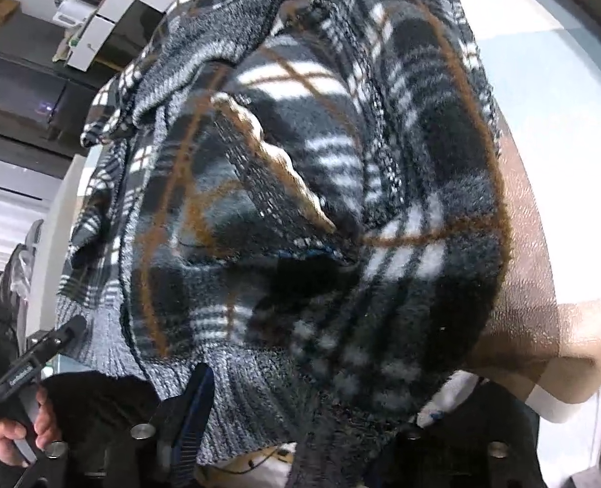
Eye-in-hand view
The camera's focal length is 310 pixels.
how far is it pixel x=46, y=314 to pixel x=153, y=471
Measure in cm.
Approximately 53.8 centimetres.
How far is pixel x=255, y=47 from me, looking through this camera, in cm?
About 20.4 centimetres.
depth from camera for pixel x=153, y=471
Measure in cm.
Estimated at 6.0 centimetres.
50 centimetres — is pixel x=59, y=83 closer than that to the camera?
no
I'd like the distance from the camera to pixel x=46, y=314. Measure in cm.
40.3 centimetres.
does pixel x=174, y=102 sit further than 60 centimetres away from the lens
no
